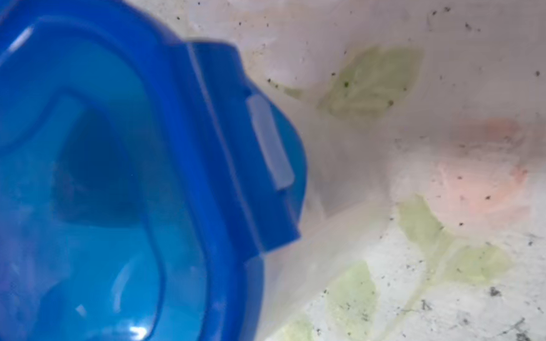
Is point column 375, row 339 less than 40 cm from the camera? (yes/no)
yes

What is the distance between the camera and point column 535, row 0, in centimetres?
approx. 18 cm

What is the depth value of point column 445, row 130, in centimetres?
approx. 19 cm

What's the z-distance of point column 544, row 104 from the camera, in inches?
approx. 7 in

